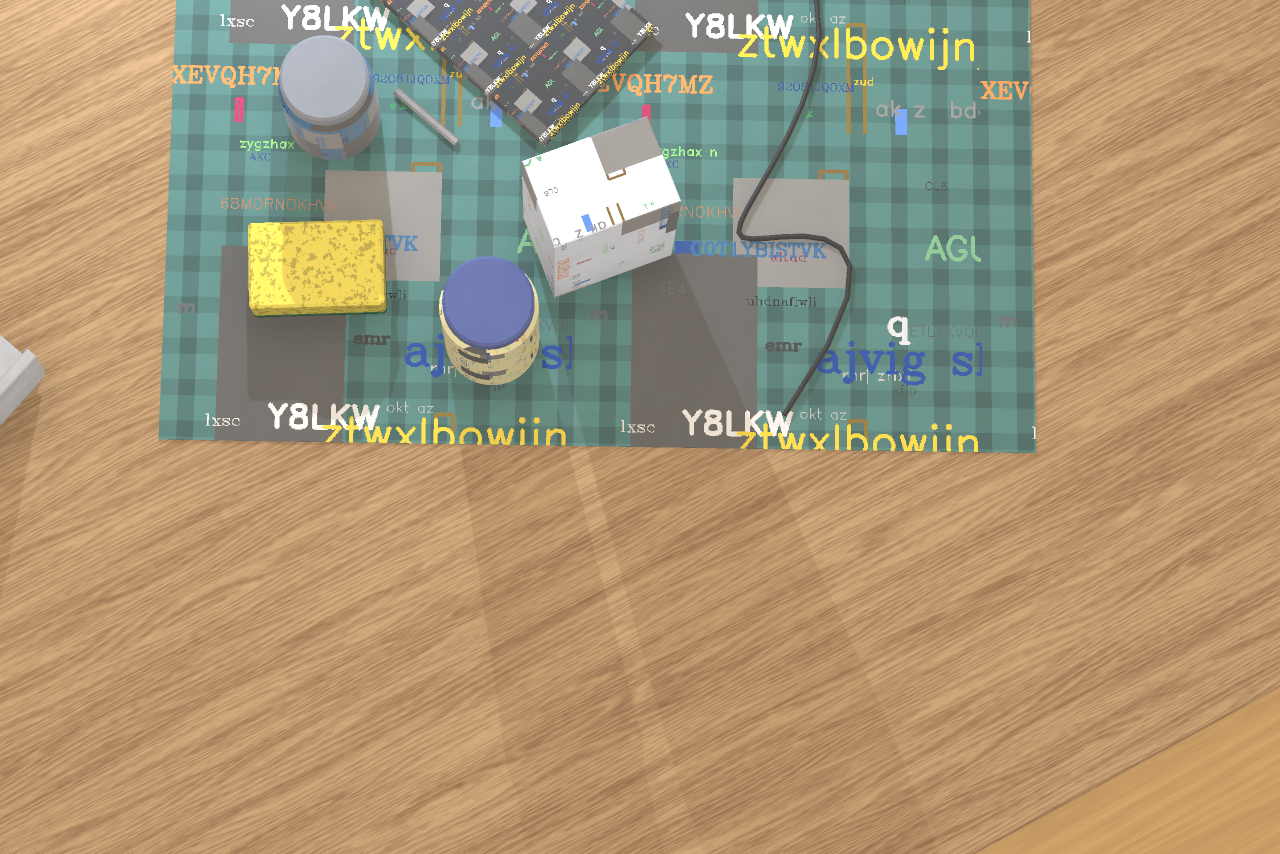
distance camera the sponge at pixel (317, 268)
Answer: 6.6 feet
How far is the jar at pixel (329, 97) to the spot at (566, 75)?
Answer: 0.7 feet
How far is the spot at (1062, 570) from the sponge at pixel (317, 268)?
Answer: 1.9 feet
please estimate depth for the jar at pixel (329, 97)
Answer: 6.4 feet
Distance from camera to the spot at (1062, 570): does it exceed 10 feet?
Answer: no
